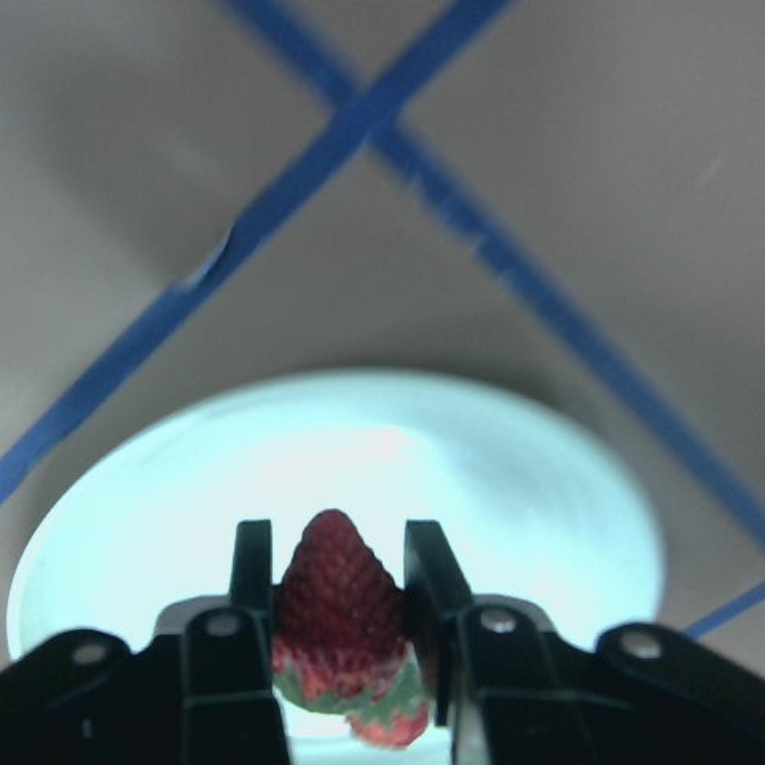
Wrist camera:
So, are my fingers currently right of the plate @ [542, 513]? Answer yes or no.

No

which direction does the plate @ [542, 513] need to be dragged to reach the strawberry @ [341, 649], right or left?

Left

Benchmarked against the plate @ [542, 513], is the strawberry @ [341, 649] farther or closer from the viewer's standpoint?

Closer

